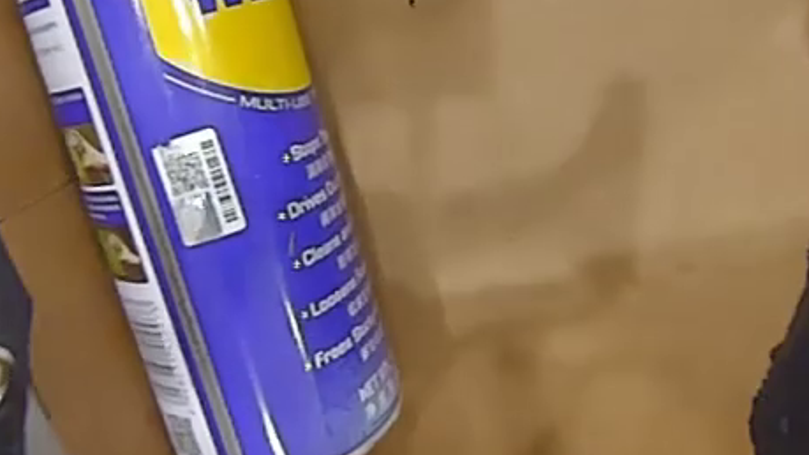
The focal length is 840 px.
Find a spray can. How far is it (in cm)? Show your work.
Location: (194, 147)
Endpoints: (66, 142), (306, 61)
Size in pixels = √((306 - 66)² + (142 - 61)²) = 253 px
Physical size ≈ 6.0 cm
Distance from the camera = focal length × physical size / size in pixels = 840 × 6.0 / 253 = 19.9 cm
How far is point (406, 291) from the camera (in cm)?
26.2
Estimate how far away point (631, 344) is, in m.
0.254
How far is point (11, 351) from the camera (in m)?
0.089
